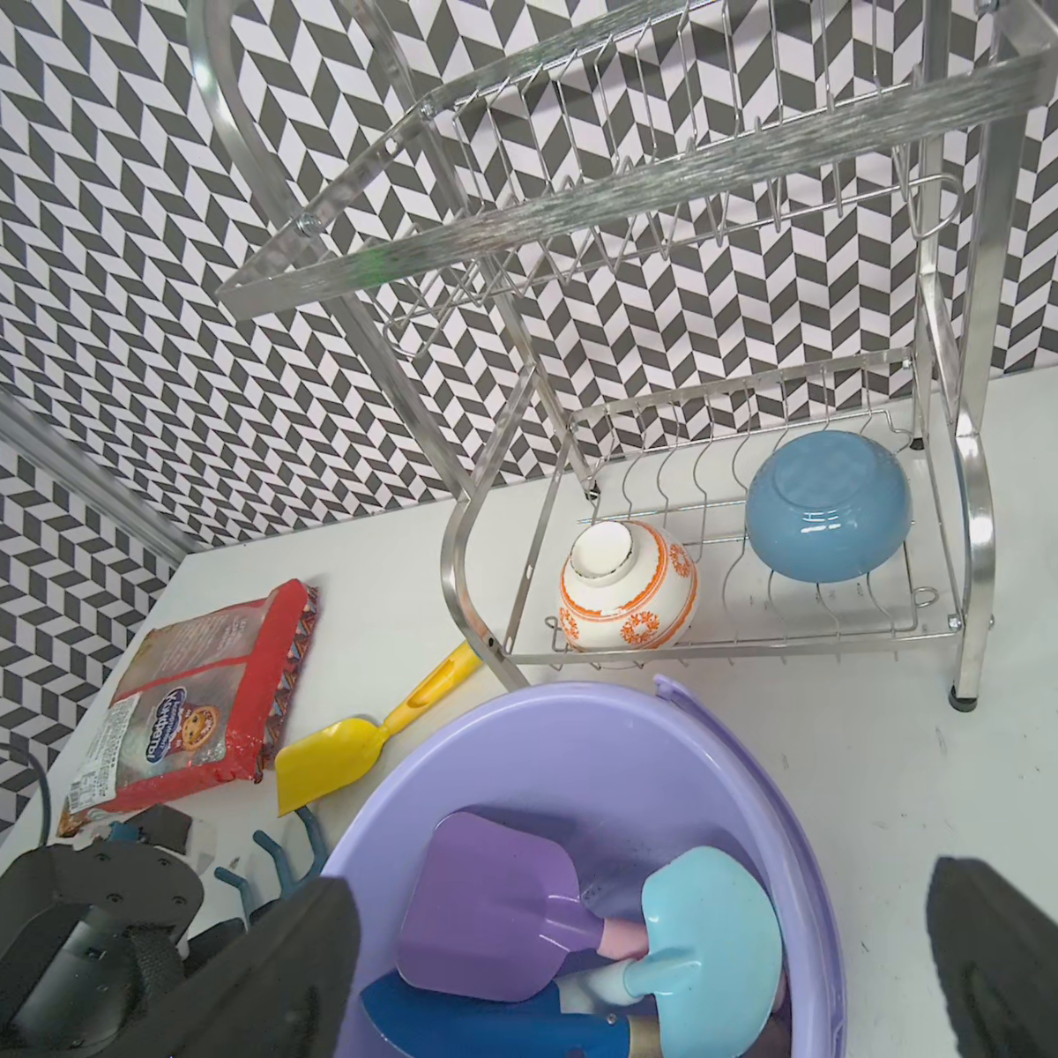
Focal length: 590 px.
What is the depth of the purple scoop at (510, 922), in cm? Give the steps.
Physical size ≈ 11.2 cm
Endpoints: (414, 890), (617, 958)
Size in pixels = √((617 - 414)² + (958 - 890)²) = 214 px
Distance = focal length · physical size / size in pixels = 590 · 11.2 / 214 = 30.9 cm
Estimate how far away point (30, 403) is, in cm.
65.9
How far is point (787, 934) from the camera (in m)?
0.194
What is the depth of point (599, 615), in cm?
40.0
